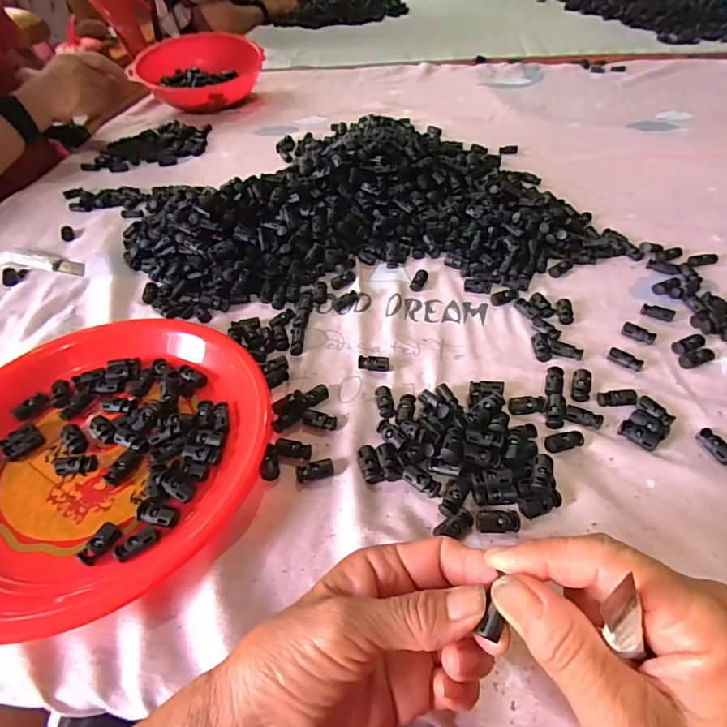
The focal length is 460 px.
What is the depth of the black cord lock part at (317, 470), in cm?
33.8
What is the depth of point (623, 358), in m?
0.397
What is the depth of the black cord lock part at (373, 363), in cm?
40.9
